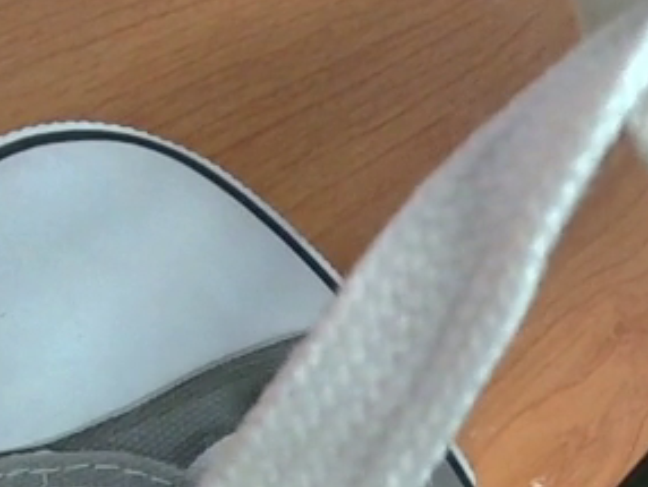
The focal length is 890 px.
pixel (41, 270) depth: 13.8 cm
depth reading for pixel (118, 96): 20.9 cm
pixel (35, 485) / pixel (608, 184) distance: 18.1 cm
shallower of pixel (533, 354) and pixel (608, 184): pixel (533, 354)
closest to lens, pixel (155, 442) or pixel (252, 23): pixel (155, 442)
pixel (35, 485) camera depth: 12.2 cm
range pixel (252, 23) to pixel (533, 354): 10.9 cm
